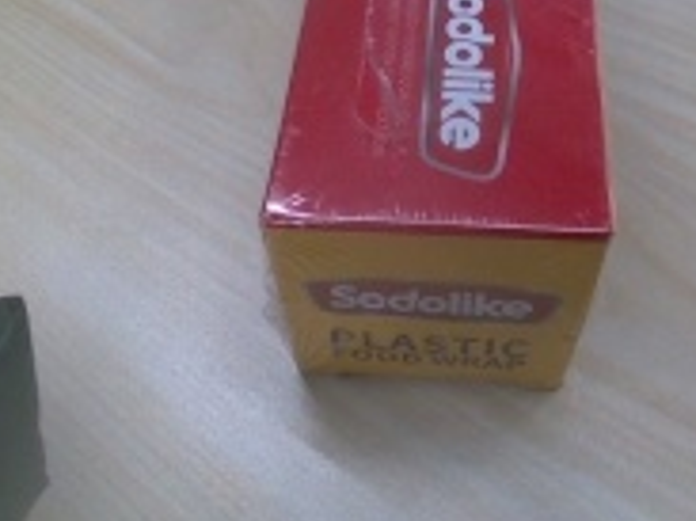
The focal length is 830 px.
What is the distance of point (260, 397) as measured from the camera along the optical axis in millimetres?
164

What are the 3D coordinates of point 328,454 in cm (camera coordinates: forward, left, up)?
(15.6, 0.4, -3.7)

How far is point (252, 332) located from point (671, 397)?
0.084 metres

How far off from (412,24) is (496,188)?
0.124 ft

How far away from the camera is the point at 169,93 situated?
0.213 metres

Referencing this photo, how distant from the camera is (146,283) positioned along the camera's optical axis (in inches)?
7.14

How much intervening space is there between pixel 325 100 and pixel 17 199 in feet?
0.320

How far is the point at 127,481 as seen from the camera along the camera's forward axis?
0.513 feet

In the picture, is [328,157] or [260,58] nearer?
[328,157]

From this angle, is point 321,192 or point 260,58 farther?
point 260,58

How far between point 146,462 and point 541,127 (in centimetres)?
9.5

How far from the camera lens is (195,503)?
0.501ft

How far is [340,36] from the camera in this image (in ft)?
0.472

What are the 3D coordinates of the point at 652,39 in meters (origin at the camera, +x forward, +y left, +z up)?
(0.212, -0.079, 0.057)

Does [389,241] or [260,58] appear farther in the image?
[260,58]

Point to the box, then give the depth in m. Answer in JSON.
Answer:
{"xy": [435, 321], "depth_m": 0.144}

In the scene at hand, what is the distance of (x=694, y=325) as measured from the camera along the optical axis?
6.55 inches

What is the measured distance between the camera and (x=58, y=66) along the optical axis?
0.222 meters
